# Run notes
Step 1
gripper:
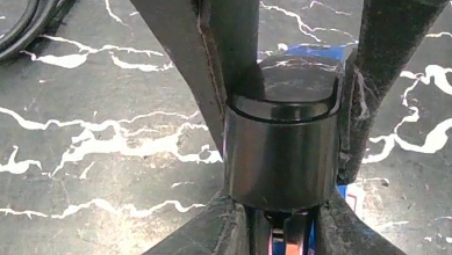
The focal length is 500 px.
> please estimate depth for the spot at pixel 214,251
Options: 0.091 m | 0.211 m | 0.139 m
0.091 m
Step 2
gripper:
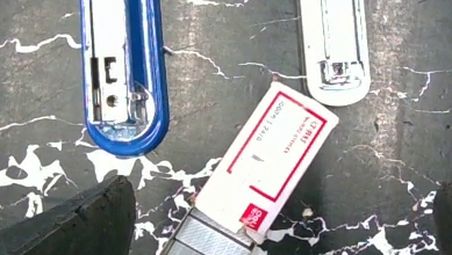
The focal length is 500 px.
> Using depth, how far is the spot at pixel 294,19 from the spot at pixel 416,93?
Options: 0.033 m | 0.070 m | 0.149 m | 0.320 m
0.070 m
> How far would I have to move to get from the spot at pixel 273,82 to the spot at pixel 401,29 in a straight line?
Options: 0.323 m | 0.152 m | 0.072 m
0.072 m
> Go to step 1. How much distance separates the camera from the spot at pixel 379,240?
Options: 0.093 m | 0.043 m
0.093 m
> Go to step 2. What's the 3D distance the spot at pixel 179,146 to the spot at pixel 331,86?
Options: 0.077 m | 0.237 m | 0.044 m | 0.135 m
0.077 m
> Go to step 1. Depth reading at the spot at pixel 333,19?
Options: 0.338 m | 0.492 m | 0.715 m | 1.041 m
0.338 m
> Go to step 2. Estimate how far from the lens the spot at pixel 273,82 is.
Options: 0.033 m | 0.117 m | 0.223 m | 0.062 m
0.223 m
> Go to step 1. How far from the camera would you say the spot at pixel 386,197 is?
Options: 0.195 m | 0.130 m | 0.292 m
0.292 m
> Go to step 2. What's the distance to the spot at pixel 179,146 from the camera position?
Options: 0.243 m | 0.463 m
0.243 m
